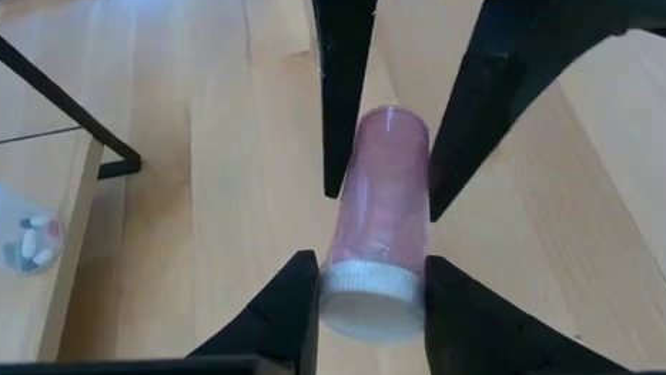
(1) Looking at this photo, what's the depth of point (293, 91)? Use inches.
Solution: Approximately 12.5 inches.
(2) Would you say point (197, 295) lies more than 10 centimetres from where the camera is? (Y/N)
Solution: Y.
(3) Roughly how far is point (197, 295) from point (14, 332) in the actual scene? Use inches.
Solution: My estimate is 3.4 inches.
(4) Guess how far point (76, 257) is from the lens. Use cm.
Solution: Close to 24.2 centimetres.
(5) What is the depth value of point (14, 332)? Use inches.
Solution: Depth: 8.6 inches.
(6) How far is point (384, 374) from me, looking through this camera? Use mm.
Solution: Looks like 218 millimetres.
